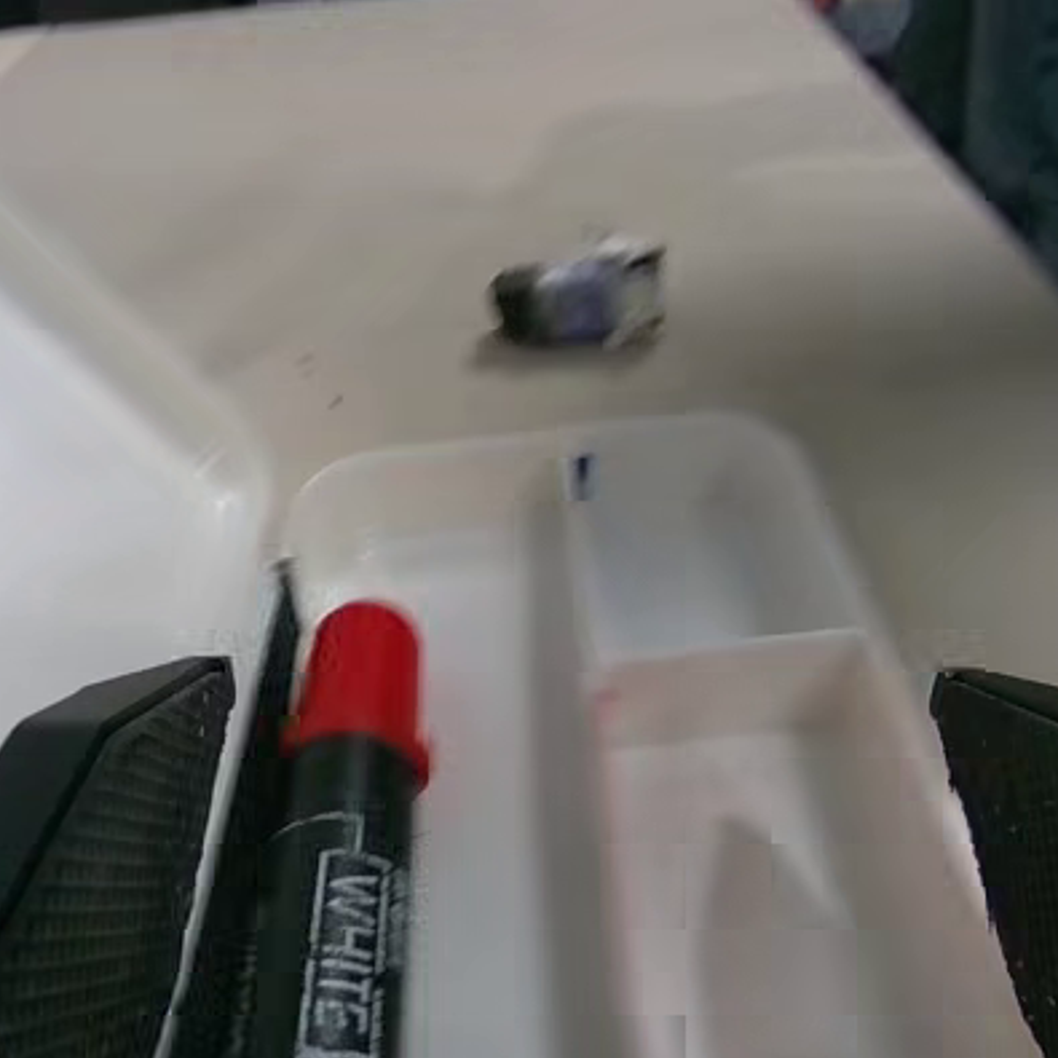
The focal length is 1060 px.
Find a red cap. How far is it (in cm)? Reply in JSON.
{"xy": [357, 687], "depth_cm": 16.3}
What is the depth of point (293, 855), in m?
0.141
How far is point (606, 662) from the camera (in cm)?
16.0
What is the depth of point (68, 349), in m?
0.189
